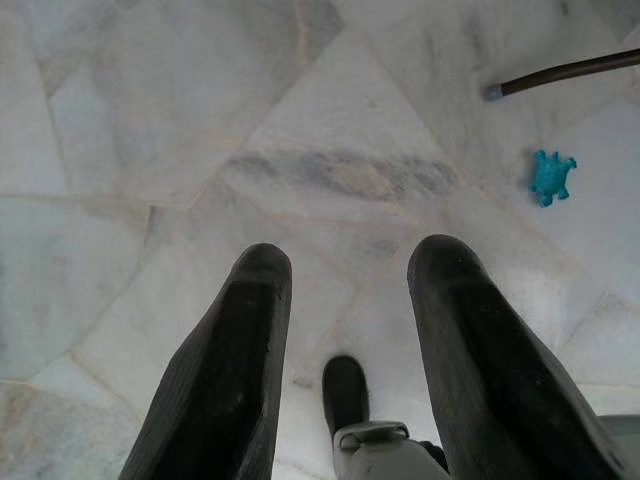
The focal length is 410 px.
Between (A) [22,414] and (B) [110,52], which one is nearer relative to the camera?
(A) [22,414]

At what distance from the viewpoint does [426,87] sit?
27.69 inches

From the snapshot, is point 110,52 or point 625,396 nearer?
point 625,396

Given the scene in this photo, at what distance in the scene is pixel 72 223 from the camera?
2.270 ft

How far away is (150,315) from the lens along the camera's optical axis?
2.206 ft

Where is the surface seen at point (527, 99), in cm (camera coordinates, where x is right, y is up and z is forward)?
(35.0, 24.8, 69.7)

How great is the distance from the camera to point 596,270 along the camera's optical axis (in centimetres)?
67.0

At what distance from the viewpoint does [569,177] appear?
67.9cm

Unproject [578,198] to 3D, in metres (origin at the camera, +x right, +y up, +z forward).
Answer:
(0.425, 0.075, 0.678)

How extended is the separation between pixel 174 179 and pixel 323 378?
41.8cm

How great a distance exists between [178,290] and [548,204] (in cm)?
62.8

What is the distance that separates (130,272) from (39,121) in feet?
1.064

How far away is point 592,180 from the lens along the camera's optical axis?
2.230ft

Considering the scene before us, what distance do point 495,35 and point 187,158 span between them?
584mm

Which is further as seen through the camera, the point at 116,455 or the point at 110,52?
the point at 110,52

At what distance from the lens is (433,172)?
68.6 cm

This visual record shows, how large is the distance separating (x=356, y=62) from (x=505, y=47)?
0.265 m

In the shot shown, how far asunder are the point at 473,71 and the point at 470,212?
25.1 centimetres

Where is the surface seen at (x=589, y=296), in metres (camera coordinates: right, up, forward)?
(0.437, -0.088, 0.667)

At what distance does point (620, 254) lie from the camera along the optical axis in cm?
67.1

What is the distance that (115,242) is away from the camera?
0.687m
